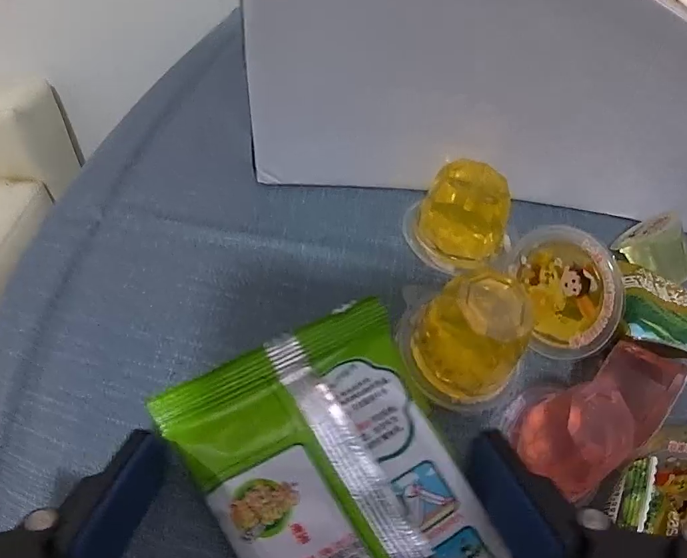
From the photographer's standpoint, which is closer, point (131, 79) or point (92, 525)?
point (92, 525)

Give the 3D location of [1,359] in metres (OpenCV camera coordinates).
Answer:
(-0.127, 0.027, 0.112)

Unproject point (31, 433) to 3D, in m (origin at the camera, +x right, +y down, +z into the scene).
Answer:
(-0.103, 0.049, 0.099)

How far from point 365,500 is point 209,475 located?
3.8 centimetres

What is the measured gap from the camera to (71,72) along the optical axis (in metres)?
0.473

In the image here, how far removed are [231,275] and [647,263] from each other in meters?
0.175

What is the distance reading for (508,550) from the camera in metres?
0.076

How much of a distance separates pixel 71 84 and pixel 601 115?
2.241 ft

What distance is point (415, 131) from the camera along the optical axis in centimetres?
14.9

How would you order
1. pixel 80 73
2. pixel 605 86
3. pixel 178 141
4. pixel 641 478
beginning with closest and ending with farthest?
pixel 641 478
pixel 605 86
pixel 178 141
pixel 80 73

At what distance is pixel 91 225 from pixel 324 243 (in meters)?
0.100

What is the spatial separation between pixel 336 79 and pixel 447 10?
0.045 meters

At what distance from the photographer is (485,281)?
0.384 feet

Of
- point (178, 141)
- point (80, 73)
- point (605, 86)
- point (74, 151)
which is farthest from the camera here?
point (74, 151)

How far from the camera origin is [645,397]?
0.099m

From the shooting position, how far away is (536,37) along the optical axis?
0.366ft

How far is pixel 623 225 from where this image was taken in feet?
0.612

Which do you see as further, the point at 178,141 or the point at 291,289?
the point at 178,141

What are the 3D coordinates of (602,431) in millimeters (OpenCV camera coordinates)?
(73, 40, 92)

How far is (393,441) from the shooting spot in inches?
3.76

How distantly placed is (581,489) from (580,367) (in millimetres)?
53

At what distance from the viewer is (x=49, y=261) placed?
13.8cm

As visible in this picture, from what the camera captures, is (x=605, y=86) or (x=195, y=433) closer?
(x=195, y=433)
